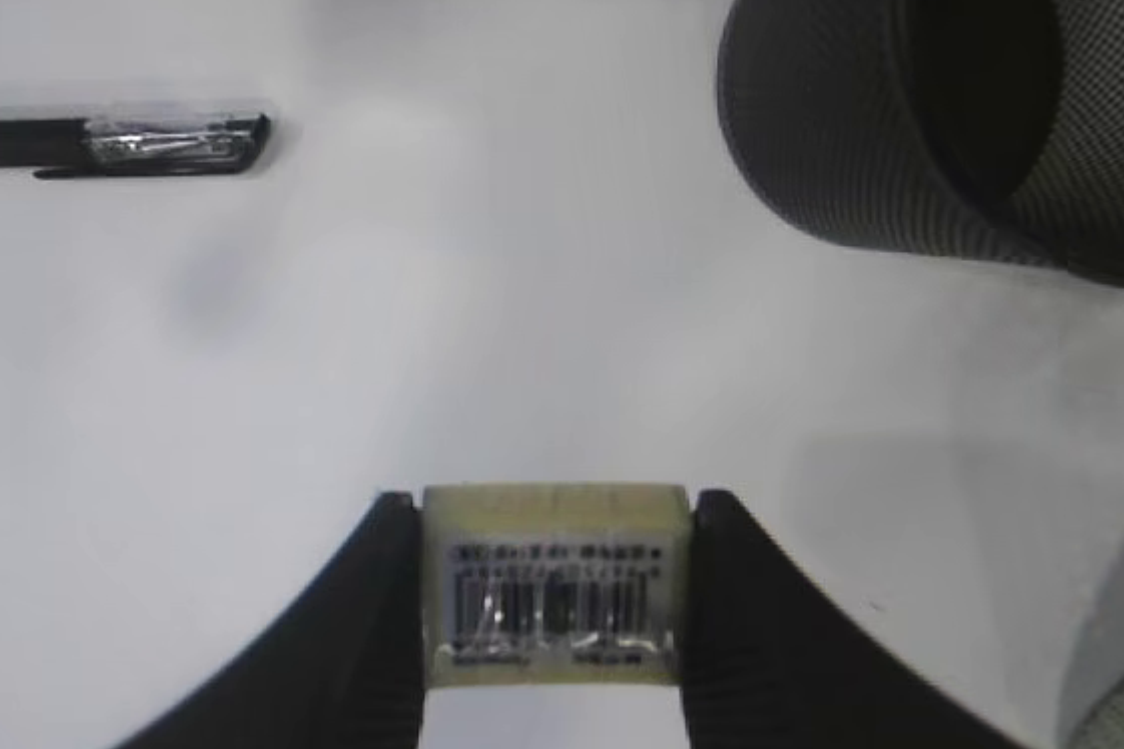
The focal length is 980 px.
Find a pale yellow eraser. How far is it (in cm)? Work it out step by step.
Pixel: (555, 581)
Edges: (556, 483), (558, 683)
Span in pixels = √((558 − 556)² + (683 − 483)²) = 200 px
Physical span ≈ 2.3 cm
Depth = focal length × physical span ÷ span in pixels = 980 × 2.3 ÷ 200 = 11.3 cm
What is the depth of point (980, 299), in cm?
24.1
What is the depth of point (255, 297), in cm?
23.0
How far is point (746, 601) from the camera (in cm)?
8.9
